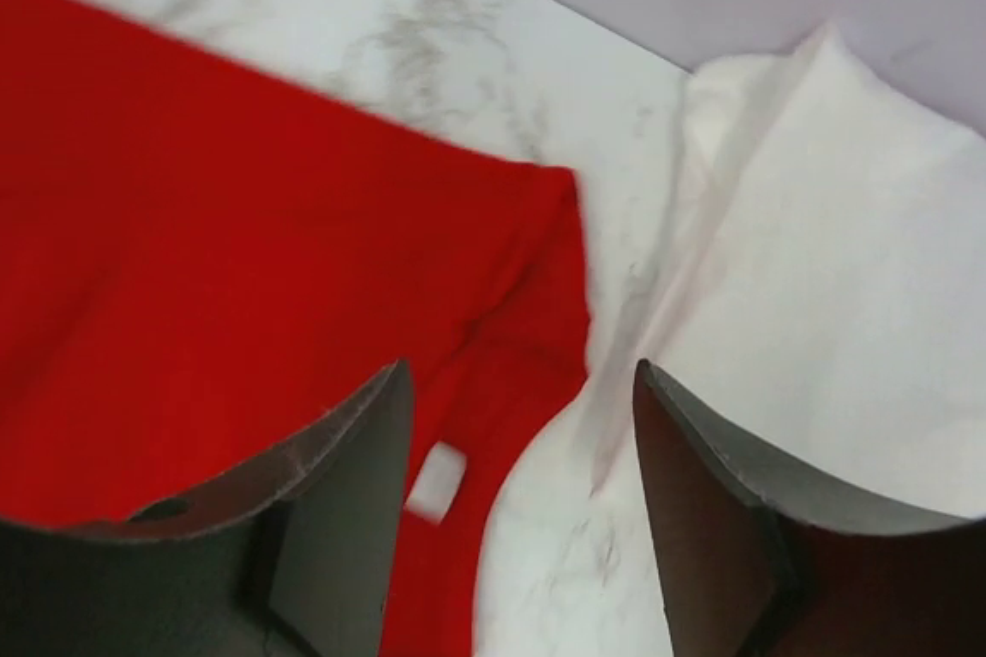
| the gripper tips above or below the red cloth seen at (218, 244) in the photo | Below |
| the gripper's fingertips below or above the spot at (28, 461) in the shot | Above |
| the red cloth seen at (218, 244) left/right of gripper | Left |
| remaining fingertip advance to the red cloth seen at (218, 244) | 11.5 cm |
